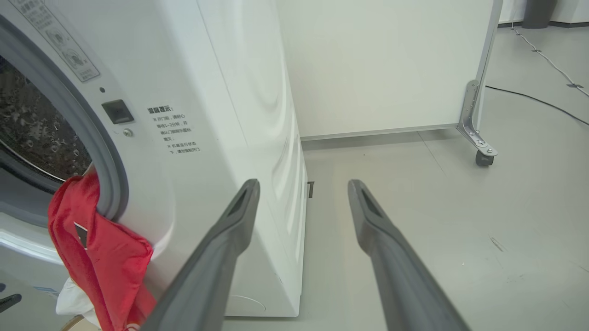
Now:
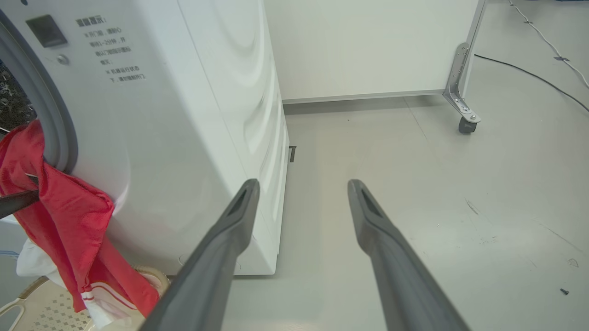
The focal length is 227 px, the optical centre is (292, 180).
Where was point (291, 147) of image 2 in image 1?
[309, 182]
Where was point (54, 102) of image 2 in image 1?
[115, 165]
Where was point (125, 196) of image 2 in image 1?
[167, 240]
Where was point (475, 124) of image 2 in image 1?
[492, 157]
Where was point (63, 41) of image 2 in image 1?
[131, 119]
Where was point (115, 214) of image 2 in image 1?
[154, 258]
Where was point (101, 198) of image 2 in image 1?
[142, 243]
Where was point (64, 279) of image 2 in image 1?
[99, 319]
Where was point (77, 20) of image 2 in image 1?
[149, 108]
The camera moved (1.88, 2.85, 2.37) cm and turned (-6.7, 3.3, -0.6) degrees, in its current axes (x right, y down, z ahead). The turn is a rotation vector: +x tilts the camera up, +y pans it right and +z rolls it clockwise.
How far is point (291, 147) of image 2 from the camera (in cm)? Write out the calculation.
Same point in image 1: (309, 182)
Lens distortion: small
Corrected for the turn = (309, 182) rotated by (6.7, -3.3, 0.6) degrees = (296, 155)
Shift in y = 155 - 147 = 8 px, too small to triangulate
Depth ≈ 83.9 cm
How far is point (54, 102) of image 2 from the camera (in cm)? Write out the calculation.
Same point in image 1: (115, 165)
Lens distortion: too large to triangulate
Depth ≈ 21.8 cm
